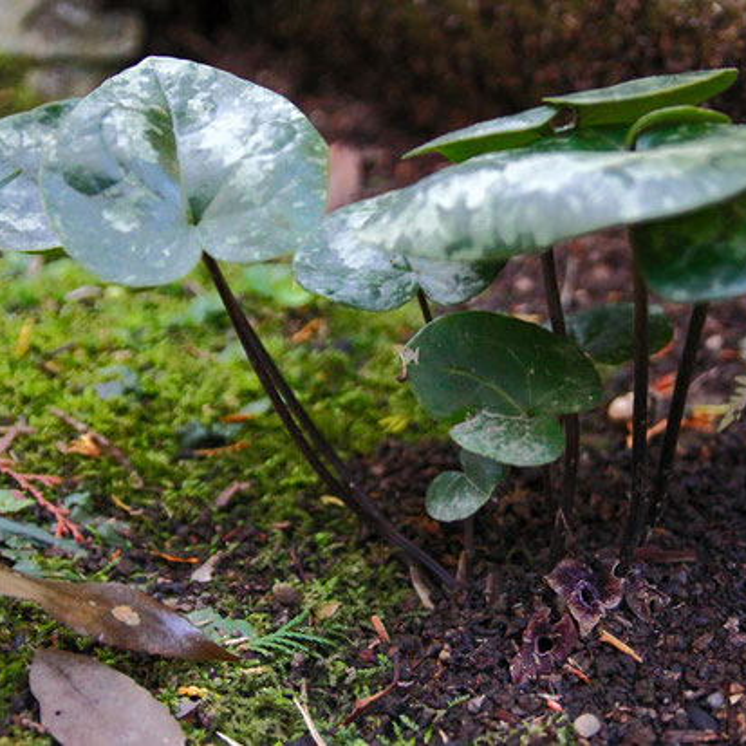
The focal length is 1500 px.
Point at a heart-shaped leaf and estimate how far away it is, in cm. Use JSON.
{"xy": [573, 192], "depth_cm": 38.6}
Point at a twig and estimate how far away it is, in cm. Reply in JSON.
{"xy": [24, 481], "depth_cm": 54.4}
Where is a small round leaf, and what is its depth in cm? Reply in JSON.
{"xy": [181, 174], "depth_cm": 45.6}
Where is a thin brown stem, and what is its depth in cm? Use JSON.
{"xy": [311, 432], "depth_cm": 50.0}
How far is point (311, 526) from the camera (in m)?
0.552
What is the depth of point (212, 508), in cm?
55.6
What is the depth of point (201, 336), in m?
0.657
